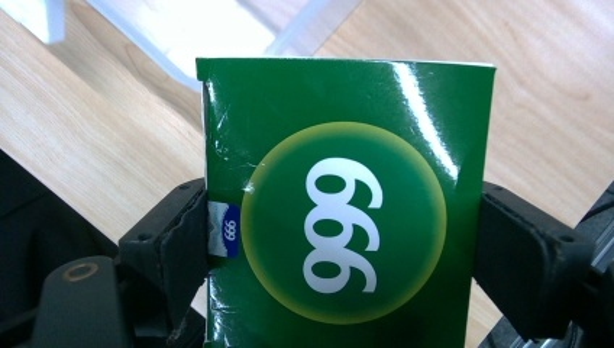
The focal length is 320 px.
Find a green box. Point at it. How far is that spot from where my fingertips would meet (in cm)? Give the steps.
Where the fingertips would meet: at (331, 192), depth ~ 11.2 cm
Green box: at (346, 139), depth ~ 8.1 cm
Forward = object depth - fingertip depth = 8.1 - 11.2 = -3.1 cm
Right of the fingertips ~ 0.2 cm
Down from the fingertips ~ -1.5 cm
Total distance = sqrt(forward**2 + right**2 + down**2) = sqrt((-3.1)**2 + 0.2**2 + (-1.5)**2) = 3.4 cm
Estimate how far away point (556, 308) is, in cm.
6.4
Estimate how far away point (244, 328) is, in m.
0.089
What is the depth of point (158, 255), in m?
0.063
